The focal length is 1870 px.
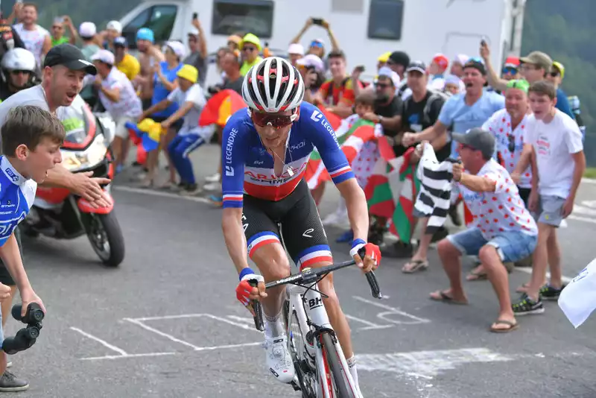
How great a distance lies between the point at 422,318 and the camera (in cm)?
1580

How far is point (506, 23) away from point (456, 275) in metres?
21.9

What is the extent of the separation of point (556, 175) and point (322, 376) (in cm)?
805

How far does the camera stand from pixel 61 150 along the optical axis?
16953mm

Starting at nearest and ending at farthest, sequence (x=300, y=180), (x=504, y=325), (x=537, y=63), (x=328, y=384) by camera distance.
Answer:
(x=328, y=384) < (x=300, y=180) < (x=504, y=325) < (x=537, y=63)

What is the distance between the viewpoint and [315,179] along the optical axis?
2194cm

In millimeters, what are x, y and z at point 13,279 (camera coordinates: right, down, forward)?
(-1578, 443, 10359)

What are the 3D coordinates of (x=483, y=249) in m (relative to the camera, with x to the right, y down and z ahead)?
(1.57, 0.43, 15.84)

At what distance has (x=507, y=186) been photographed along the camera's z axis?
16.0m

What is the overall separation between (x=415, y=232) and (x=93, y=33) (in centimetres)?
1166

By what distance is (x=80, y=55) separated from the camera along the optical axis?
13.2 m

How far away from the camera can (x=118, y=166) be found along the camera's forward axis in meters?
29.0

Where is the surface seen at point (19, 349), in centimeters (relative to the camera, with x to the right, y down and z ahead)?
(-137, 74, 918)

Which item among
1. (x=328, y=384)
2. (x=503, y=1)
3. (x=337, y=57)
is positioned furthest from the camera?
(x=503, y=1)

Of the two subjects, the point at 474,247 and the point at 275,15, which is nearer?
the point at 474,247

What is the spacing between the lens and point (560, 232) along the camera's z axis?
79.8 ft

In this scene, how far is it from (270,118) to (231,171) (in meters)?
0.57

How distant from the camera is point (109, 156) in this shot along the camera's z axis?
17844 mm

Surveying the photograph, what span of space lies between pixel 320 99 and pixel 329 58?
3.49 ft

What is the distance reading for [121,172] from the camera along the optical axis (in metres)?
30.6

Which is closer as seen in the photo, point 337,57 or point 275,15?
point 337,57

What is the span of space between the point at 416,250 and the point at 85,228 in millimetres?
4663

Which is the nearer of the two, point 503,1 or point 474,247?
point 474,247
